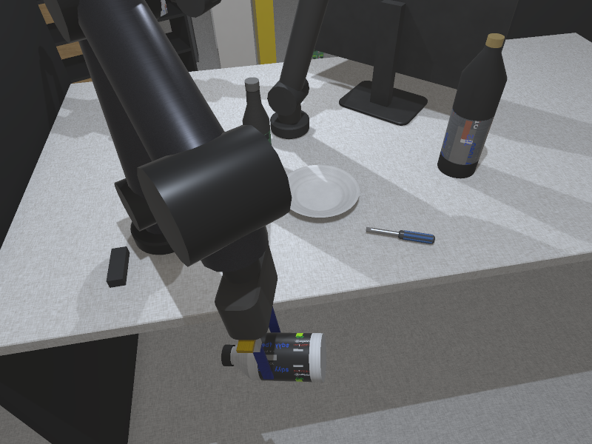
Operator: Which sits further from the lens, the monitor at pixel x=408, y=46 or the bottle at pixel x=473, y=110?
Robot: monitor
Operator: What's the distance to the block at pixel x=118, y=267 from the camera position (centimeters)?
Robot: 80.1
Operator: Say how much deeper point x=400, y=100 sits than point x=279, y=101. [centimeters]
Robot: 17.4
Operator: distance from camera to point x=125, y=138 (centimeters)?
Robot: 63.8
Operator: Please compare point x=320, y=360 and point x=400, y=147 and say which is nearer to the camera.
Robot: point x=320, y=360
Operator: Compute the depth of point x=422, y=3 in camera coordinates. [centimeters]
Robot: 100.2
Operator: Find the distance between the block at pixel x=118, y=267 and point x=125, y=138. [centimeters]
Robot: 28.0
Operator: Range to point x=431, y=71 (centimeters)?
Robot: 108.9
